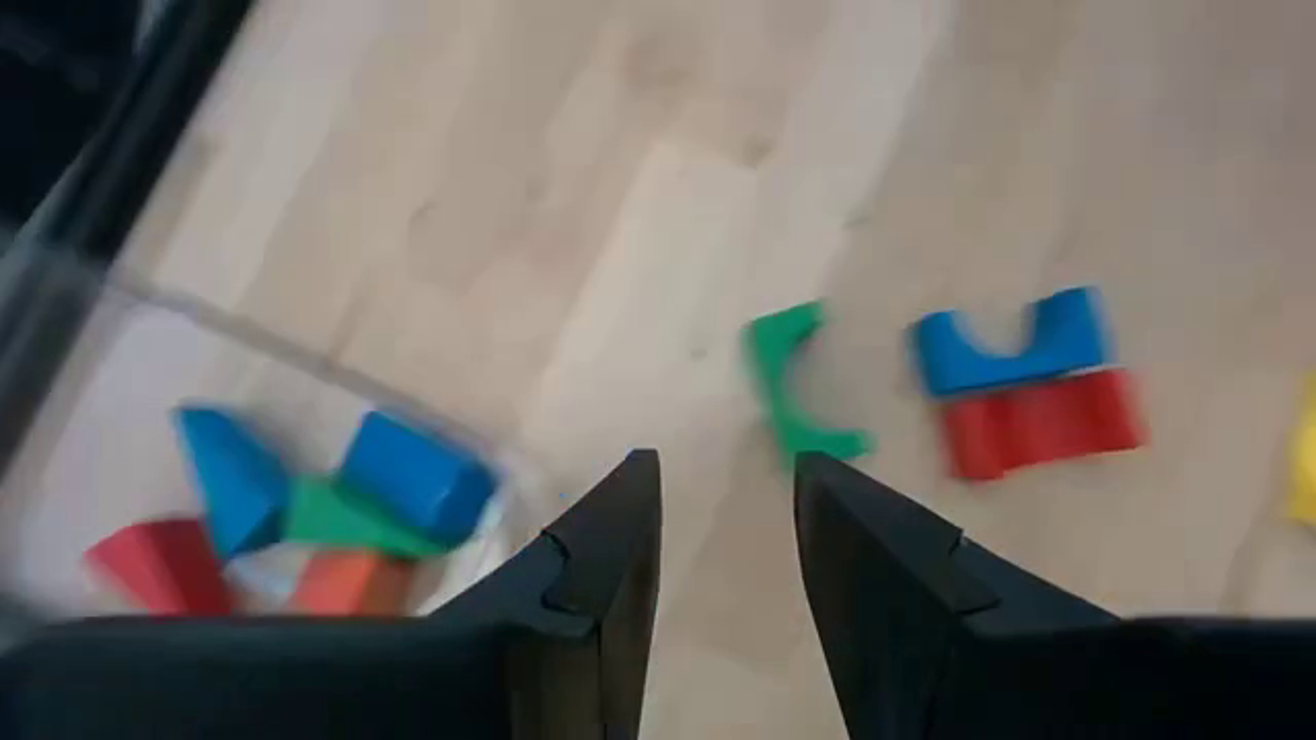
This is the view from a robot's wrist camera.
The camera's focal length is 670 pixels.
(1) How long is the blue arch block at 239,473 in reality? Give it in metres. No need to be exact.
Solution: 0.06
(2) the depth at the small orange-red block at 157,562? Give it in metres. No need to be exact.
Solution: 0.25
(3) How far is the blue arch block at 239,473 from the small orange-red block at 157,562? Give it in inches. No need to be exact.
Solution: 2
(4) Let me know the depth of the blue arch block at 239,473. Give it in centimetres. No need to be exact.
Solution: 25
